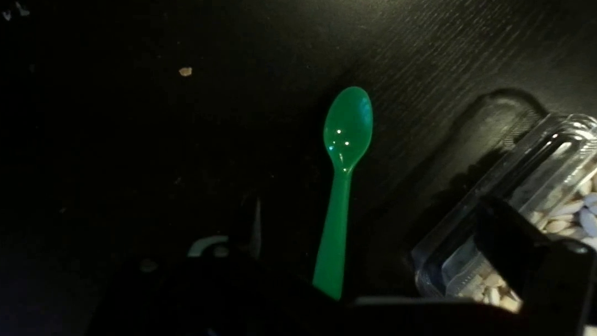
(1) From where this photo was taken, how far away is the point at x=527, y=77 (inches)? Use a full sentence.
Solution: Along the camera's viewing axis, the point at x=527, y=77 is 11.1 in out.
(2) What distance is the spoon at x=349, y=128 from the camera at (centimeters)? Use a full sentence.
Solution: Relative to the camera, the spoon at x=349, y=128 sits at a depth of 26.6 cm.
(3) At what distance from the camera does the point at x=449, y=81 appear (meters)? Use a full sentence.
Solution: The camera is separated from the point at x=449, y=81 by 0.279 m.
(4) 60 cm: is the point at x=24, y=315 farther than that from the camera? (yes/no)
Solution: No
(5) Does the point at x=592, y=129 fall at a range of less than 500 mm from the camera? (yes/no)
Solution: Yes
